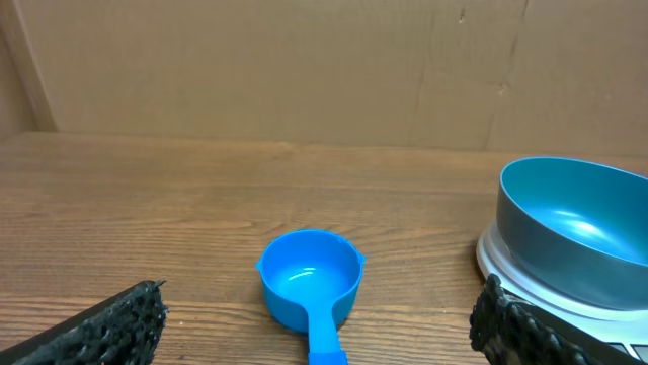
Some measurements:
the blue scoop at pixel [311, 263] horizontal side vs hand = left
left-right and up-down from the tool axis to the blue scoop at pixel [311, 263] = left: 1.3 cm, down: 14.0 cm
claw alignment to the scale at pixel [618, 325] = right: 23.5 cm, down: 14.5 cm
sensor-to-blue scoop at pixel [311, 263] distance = 32.3 cm
